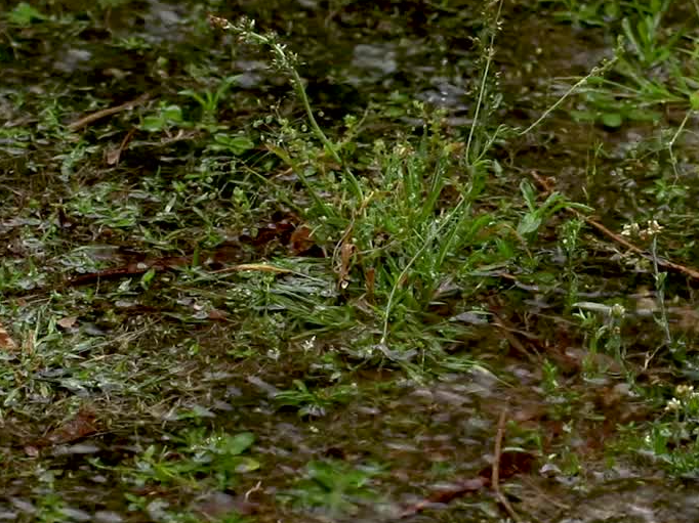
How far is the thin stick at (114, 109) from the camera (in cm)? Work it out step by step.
Opposite edges: (68, 127), (150, 96)
True span ≈ 21.0 cm
Span in pixels = √((150 − 68)² + (127 − 96)²) = 88 px
Focal length ≈ 1570 px
Depth = focal length × true span ÷ span in pixels = 1570 × 21.0 ÷ 88 = 374.7 cm
